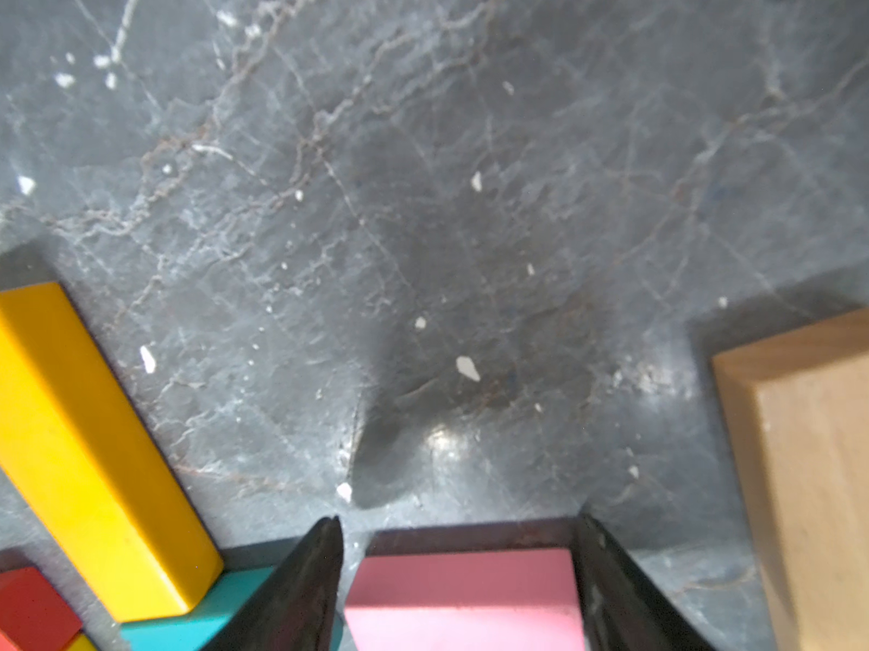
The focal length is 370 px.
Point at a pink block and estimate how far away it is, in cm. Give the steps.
Pixel: (490, 600)
Endpoints: (346, 600), (578, 600)
Apparent size = 578 - 346 = 232 px
True size: about 6.1 cm
Distance = focal length * true size / apparent size = 370 * 6.1 / 232 = 9.7 cm
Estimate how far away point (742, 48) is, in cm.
6.1
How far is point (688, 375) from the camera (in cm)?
8.0
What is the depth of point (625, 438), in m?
0.087
